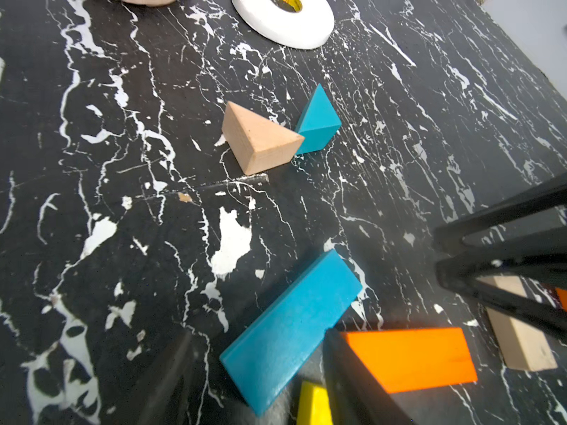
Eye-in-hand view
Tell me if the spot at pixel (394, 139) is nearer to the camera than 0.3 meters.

Yep

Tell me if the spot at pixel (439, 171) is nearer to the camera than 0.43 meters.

Yep

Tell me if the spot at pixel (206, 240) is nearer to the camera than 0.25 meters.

Yep

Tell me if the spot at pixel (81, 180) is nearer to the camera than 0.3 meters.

Yep

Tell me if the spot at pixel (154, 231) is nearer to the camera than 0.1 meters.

Nope

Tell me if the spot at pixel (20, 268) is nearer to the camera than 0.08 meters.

Nope

